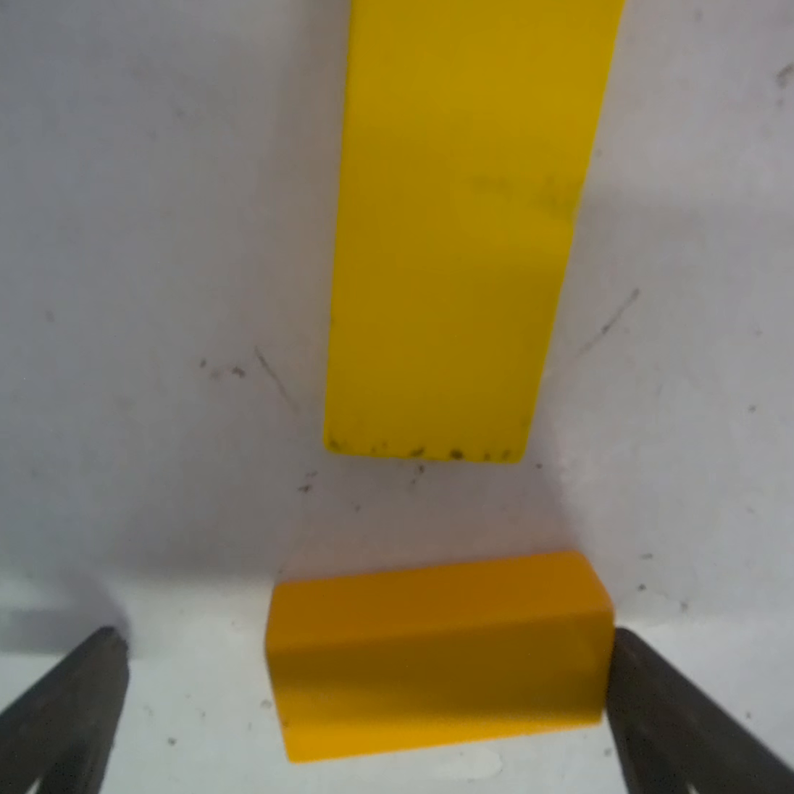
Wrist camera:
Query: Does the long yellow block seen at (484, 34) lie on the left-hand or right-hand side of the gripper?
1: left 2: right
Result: 2
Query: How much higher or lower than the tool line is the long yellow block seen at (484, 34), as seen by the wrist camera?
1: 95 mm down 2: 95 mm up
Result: 2
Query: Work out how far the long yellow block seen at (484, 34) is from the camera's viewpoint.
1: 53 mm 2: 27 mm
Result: 1
